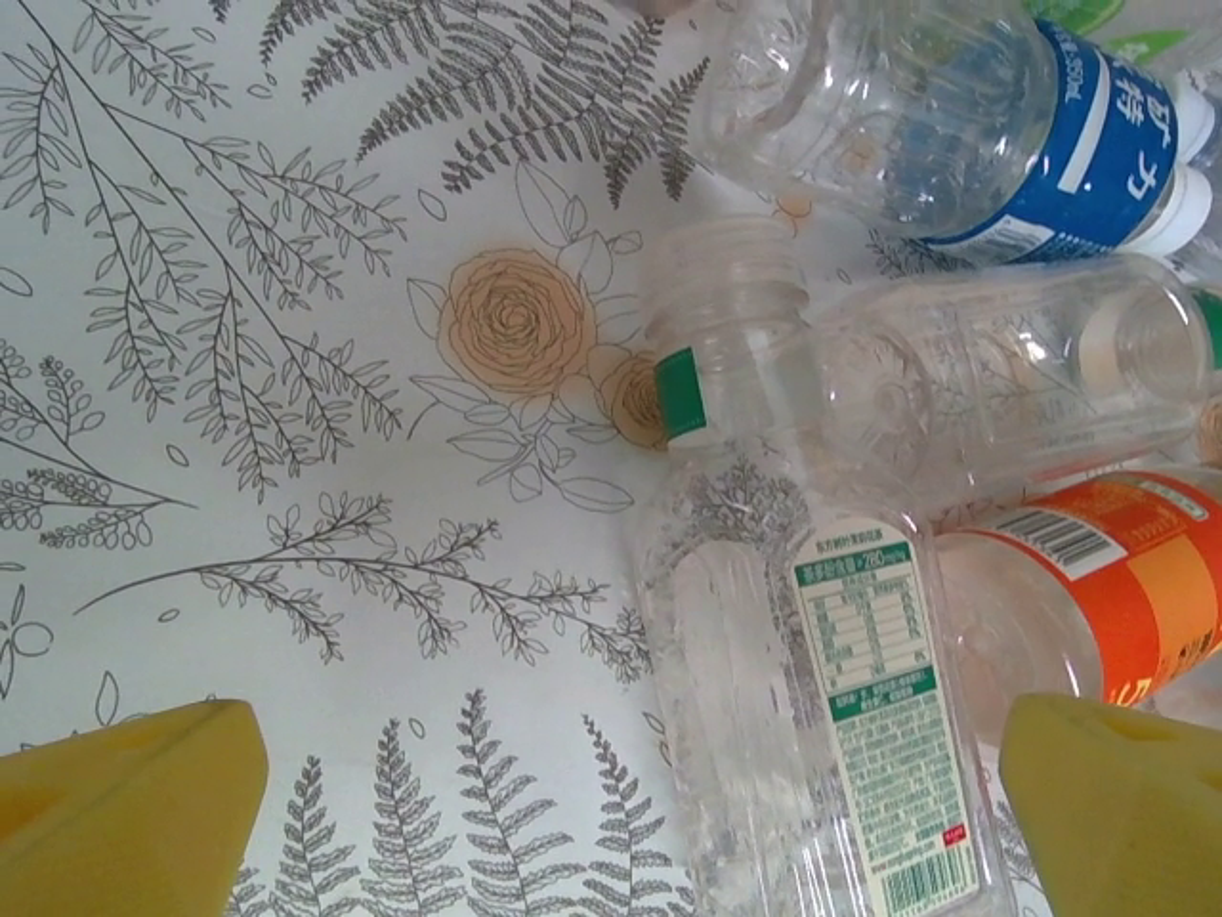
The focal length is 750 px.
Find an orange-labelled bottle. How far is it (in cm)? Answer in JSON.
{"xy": [1108, 593], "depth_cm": 17.1}
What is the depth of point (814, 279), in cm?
22.8
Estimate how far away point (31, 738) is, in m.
0.14
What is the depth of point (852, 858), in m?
0.14
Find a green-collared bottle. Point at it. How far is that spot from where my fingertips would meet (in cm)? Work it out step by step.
Where the fingertips would meet: pixel (631, 731), depth: about 9.4 cm
Green-collared bottle: pixel (841, 725), depth: about 14.1 cm
Forward = object depth - fingertip depth = 14.1 - 9.4 = 4.7 cm
Right of the fingertips: about 4.1 cm
Down from the fingertips: about 1.6 cm
Distance = sqrt(forward^2 + right^2 + down^2) = sqrt(4.7^2 + 4.1^2 + 1.6^2) = 6.4 cm
